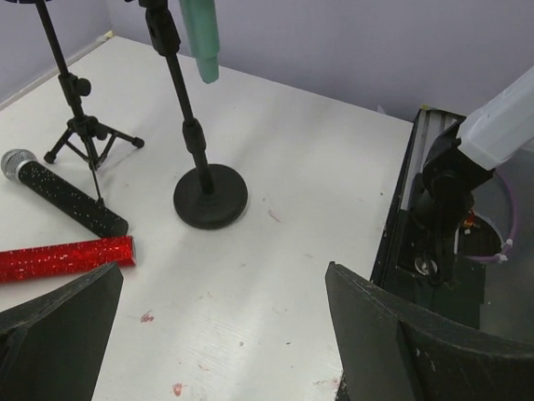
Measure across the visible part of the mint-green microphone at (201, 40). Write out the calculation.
True size ≈ 2.8 cm
Endpoints: (189, 42), (218, 38)
Size in pixels = √((218 - 189)² + (42 - 38)²) = 29 px
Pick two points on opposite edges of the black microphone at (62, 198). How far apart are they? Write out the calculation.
True size ≈ 3.8 cm
Endpoints: (57, 207), (71, 184)
Size in pixels = √((71 - 57)² + (207 - 184)²) = 27 px
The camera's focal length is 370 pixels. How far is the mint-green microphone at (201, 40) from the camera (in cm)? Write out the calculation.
Depth = focal length × true size / size in pixels = 370 × 2.8 / 29 = 35.7 cm
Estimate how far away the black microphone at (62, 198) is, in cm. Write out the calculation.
Depth = focal length × true size / size in pixels = 370 × 3.8 / 27 = 52.1 cm
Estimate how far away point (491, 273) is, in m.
0.498
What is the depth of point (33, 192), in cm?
55.3
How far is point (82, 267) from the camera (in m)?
0.450
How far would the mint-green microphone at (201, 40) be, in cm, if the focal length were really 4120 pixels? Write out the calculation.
Depth = focal length × true size / size in pixels = 4120 × 2.8 / 29 = 397.8 cm
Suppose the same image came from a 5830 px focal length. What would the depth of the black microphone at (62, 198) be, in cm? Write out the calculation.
Depth = focal length × true size / size in pixels = 5830 × 3.8 / 27 = 820.5 cm
